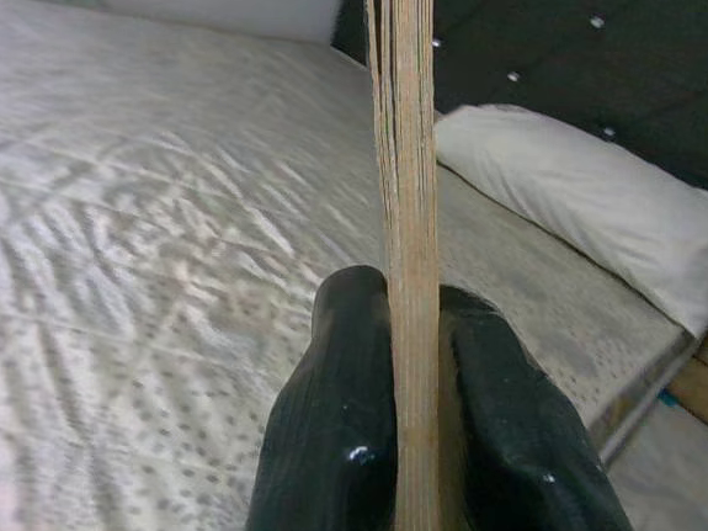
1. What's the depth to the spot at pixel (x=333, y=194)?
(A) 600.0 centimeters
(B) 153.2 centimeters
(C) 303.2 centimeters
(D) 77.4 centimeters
D
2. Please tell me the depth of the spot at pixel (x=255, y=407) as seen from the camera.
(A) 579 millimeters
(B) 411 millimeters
B
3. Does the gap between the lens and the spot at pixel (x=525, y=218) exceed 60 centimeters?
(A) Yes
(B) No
A
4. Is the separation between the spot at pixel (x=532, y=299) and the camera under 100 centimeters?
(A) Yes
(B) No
A
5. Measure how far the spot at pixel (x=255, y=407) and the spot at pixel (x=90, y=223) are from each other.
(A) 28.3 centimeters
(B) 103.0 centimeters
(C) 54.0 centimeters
A
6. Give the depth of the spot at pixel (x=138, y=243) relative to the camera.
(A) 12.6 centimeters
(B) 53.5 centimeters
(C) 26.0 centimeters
B
